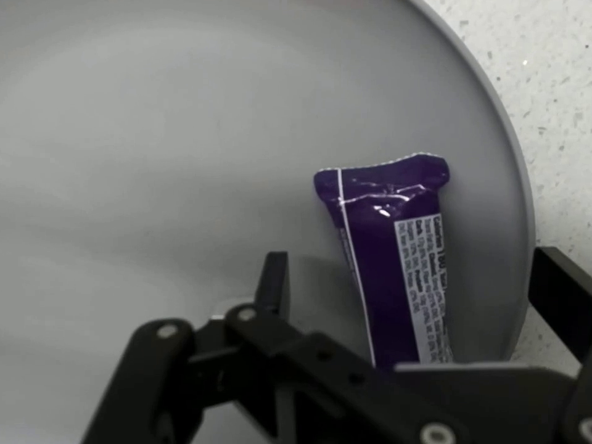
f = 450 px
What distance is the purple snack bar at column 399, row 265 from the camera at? 161mm from the camera.
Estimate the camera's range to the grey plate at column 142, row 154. The grey plate at column 142, row 154 sits about 171mm away.
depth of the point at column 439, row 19 Depth: 146mm.
